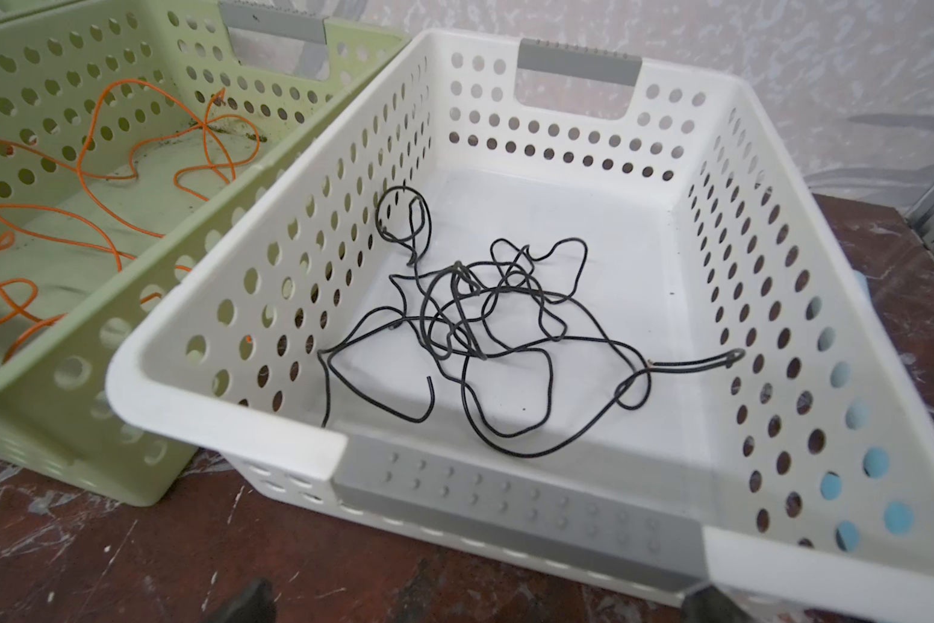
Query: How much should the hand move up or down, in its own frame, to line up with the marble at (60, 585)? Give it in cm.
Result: The TCP, moving up or down in gripper coordinates to center on the marble at (60, 585), needs to go 4.3 centimetres down.
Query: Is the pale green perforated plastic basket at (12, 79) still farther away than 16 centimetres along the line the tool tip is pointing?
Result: yes
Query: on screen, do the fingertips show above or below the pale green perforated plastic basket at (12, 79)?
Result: The fingertips appear below the pale green perforated plastic basket at (12, 79) in the shot.
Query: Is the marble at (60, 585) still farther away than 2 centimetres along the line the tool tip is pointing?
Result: yes
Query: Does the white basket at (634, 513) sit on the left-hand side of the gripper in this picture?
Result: no
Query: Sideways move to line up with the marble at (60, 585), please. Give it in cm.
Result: For the marble at (60, 585): 14.5 centimetres to the left.
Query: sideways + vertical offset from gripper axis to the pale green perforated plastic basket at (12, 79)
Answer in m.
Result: To center the pale green perforated plastic basket at (12, 79) on the tool axis, the gripper moves 0.260 metres to the left and 0.120 metres up.
